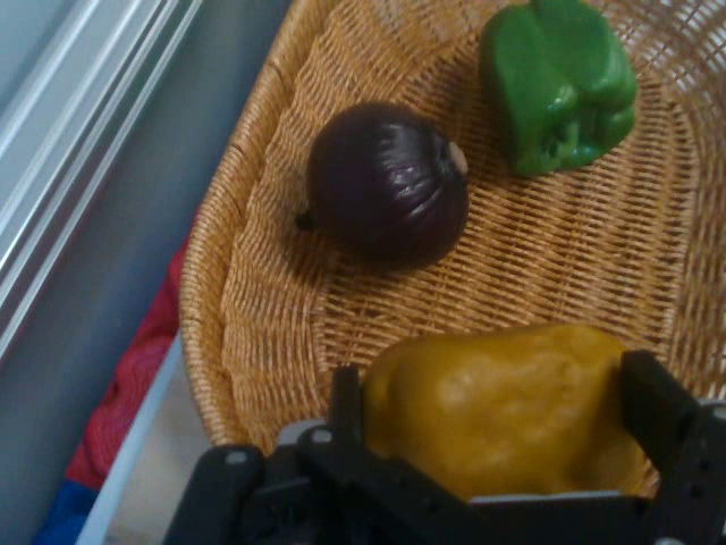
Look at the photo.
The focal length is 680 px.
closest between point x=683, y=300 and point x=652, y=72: Point x=683, y=300.
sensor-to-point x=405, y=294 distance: 34 centimeters.
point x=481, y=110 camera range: 38 centimeters.
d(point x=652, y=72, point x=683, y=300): 14 centimeters.
